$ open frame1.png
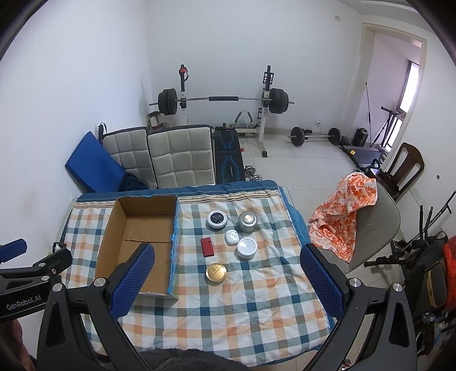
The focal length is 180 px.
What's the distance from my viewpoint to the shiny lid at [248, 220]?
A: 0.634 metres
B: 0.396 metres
A

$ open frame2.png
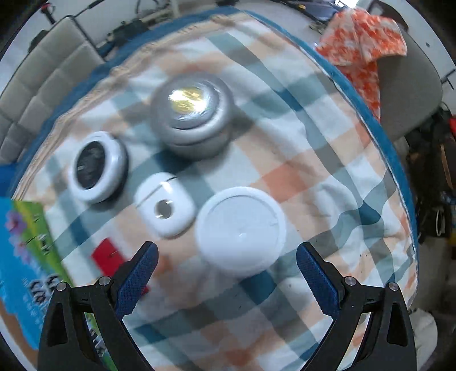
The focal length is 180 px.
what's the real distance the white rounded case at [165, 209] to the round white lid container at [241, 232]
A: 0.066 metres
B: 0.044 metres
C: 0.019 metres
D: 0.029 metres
A

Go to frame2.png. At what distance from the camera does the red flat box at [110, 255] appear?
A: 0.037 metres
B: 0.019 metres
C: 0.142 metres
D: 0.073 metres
C

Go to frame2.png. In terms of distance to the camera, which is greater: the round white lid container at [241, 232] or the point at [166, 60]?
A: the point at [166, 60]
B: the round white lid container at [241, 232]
A

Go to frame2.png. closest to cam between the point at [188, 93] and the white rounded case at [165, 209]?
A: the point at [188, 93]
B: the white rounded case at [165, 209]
A

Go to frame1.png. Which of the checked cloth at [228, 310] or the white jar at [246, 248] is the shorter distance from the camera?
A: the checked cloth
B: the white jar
A

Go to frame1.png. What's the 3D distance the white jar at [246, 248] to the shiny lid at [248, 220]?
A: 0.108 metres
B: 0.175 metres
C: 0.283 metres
A

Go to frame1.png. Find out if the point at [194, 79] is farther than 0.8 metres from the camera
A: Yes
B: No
A

